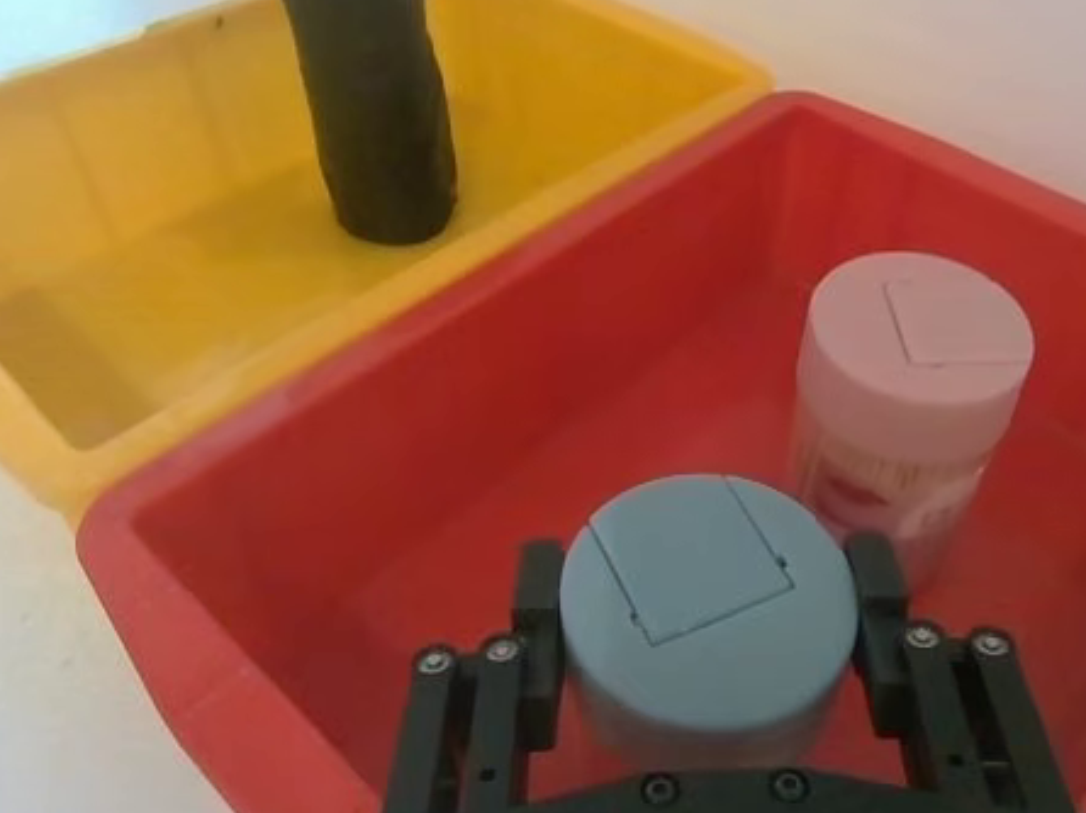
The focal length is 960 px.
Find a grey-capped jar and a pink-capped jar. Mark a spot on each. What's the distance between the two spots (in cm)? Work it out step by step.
Grey-capped jar: pixel (707, 607), depth ≈ 15.7 cm
Pink-capped jar: pixel (909, 405), depth ≈ 19.2 cm
Gap across the image ≈ 5.3 cm
Depth gap = 19.2 - 15.7 = 3.5 cm
Distance = √(gap across the image² + depth gap²) = √(5.3² + 3.5²) = 6.4 cm
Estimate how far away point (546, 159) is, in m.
0.39
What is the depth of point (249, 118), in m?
0.35
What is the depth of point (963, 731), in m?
0.14
